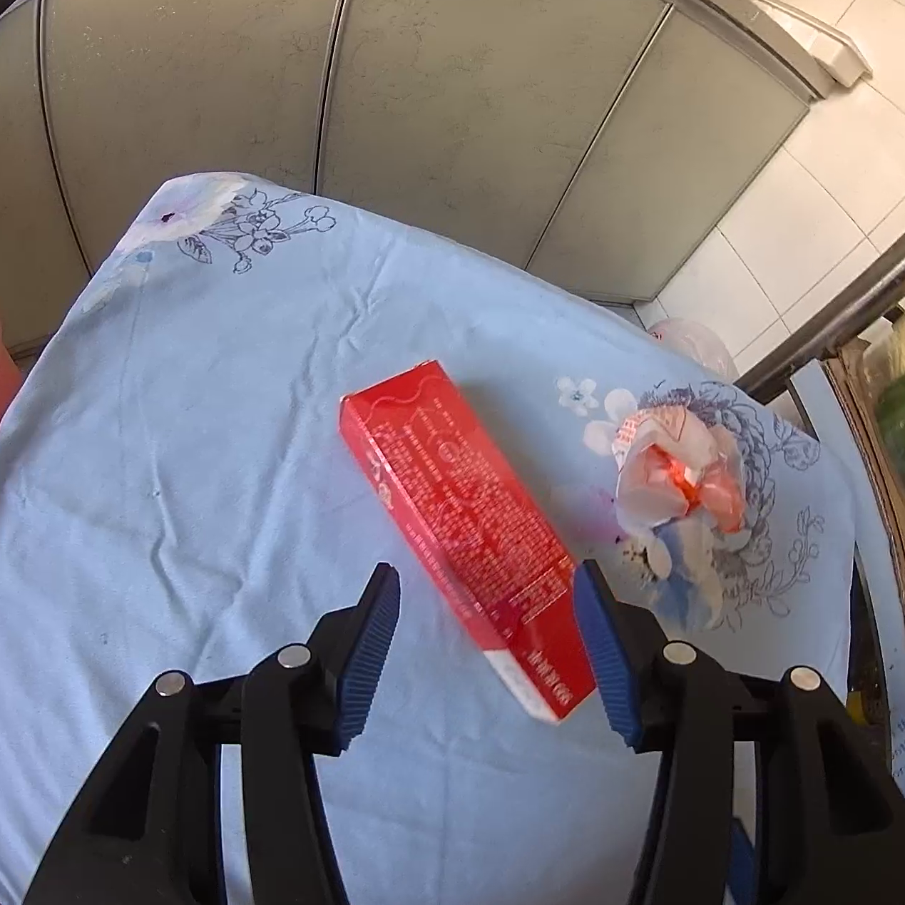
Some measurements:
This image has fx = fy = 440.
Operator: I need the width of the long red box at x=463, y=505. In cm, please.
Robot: 4.5cm
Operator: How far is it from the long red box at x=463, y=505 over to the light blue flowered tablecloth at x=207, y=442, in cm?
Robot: 10.5cm
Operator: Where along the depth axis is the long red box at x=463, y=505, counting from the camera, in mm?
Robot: 147mm
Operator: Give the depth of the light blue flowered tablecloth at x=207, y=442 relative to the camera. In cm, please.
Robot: 14.8cm
